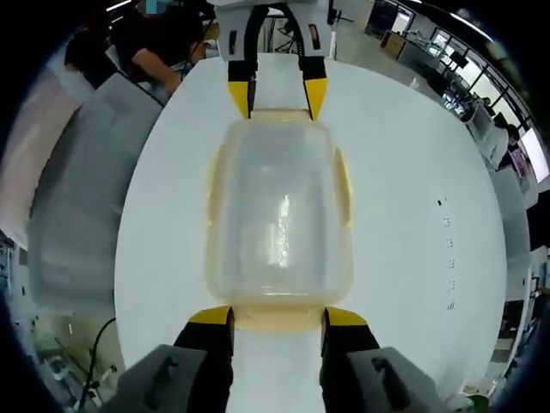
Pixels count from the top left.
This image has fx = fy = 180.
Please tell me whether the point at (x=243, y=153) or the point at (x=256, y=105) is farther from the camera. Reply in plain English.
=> As for the point at (x=243, y=153) and the point at (x=256, y=105), the farther away is the point at (x=256, y=105).
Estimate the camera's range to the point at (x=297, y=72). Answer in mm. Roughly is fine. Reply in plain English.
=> The depth of the point at (x=297, y=72) is 340 mm.
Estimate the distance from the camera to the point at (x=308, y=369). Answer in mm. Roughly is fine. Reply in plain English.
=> The estimated depth of the point at (x=308, y=369) from the camera is 176 mm.
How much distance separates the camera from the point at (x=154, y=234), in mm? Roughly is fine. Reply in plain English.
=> The camera is separated from the point at (x=154, y=234) by 217 mm.
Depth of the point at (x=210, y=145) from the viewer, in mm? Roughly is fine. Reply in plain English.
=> The picture puts the point at (x=210, y=145) at a depth of 261 mm.
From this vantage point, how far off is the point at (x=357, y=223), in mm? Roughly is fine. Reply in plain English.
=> From where the picture was taken, the point at (x=357, y=223) is about 234 mm away.
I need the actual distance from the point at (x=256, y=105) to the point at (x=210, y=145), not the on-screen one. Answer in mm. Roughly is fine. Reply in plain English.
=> Taking depth into account, the point at (x=256, y=105) and the point at (x=210, y=145) are 123 mm apart.
